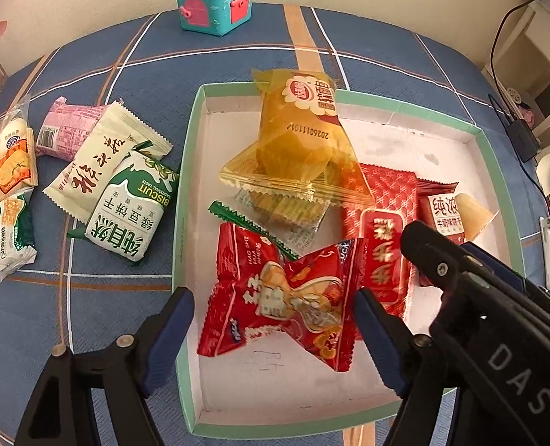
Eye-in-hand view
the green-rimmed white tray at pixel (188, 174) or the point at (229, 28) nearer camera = the green-rimmed white tray at pixel (188, 174)
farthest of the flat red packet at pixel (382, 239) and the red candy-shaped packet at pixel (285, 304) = the flat red packet
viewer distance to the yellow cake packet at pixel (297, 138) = 4.2 inches
